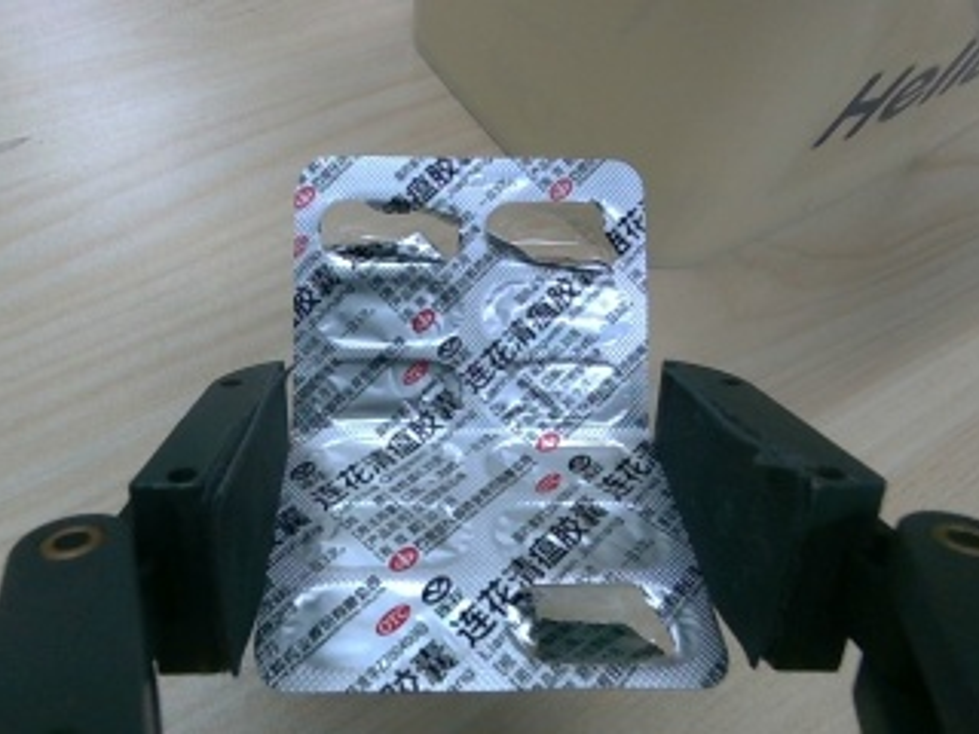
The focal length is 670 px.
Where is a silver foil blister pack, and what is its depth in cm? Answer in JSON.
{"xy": [481, 567], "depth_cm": 8.9}
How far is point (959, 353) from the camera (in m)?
0.181
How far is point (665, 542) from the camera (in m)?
0.090
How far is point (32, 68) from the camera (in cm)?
21.6
